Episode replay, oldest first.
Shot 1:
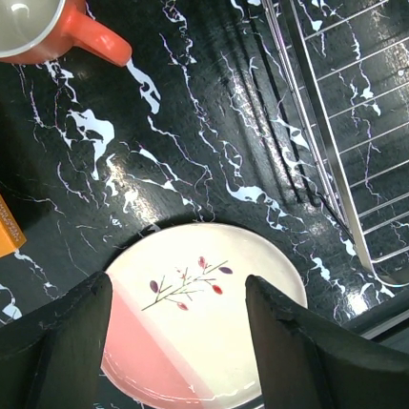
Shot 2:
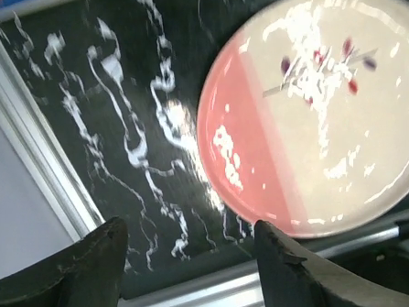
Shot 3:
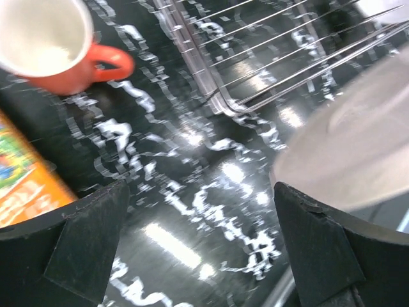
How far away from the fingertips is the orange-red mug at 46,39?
253mm
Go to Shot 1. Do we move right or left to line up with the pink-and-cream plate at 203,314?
right
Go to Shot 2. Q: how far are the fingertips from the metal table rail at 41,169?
232mm
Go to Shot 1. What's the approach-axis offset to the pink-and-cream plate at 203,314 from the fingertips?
89mm
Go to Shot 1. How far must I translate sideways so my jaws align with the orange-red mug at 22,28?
left by 118mm
